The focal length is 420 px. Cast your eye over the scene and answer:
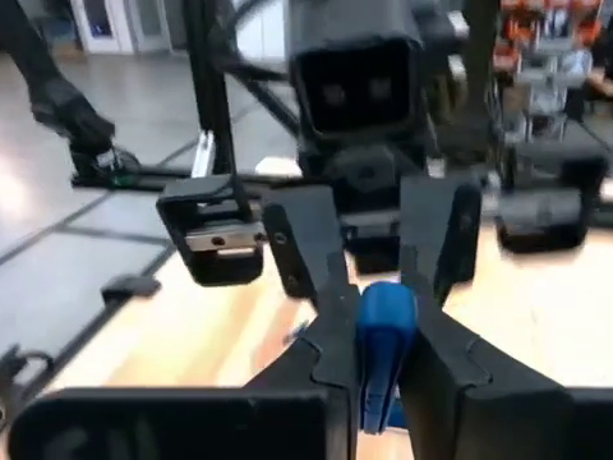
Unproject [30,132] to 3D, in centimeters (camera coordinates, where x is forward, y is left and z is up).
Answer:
(383.1, 247.2, 87.5)

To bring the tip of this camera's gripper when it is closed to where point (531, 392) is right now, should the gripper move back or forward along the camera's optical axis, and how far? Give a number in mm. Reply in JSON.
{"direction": "back", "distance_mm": 68}

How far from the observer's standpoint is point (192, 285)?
1.543 feet

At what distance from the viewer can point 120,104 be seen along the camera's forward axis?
13.066ft

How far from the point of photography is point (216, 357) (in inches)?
14.79

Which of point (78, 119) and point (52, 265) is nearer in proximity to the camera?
point (78, 119)

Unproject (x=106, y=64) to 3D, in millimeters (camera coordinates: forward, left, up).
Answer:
(5540, 2604, 2162)

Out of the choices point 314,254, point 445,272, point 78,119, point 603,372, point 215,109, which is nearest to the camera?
point 445,272

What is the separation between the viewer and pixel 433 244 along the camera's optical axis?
0.474 feet

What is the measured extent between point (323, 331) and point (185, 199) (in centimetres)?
12.9

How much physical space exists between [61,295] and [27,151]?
2.23 meters

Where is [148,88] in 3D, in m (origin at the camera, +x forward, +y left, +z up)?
(4.531, 1.685, 1.514)

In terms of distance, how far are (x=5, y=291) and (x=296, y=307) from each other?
1.91 meters

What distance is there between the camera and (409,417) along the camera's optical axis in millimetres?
82

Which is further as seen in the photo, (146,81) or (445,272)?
(146,81)

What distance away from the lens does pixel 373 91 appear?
0.17m

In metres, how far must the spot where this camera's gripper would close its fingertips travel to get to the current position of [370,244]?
0.08

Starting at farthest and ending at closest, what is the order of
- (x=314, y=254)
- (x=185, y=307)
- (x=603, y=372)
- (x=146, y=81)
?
(x=146, y=81) → (x=185, y=307) → (x=603, y=372) → (x=314, y=254)

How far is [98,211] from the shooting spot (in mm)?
2525

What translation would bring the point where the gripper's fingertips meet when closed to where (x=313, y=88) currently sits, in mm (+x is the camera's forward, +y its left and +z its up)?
(57, 14, 75)

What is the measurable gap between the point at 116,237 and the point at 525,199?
2317 millimetres

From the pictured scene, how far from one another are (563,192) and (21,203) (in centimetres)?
305.1

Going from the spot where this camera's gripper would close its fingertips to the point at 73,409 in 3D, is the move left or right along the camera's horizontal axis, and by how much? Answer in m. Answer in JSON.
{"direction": "left", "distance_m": 0.037}

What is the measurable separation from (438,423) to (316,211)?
0.374 feet

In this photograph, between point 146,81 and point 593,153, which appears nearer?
point 593,153

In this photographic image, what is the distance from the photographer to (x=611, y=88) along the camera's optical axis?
1.72 m

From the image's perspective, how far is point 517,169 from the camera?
17.2 centimetres
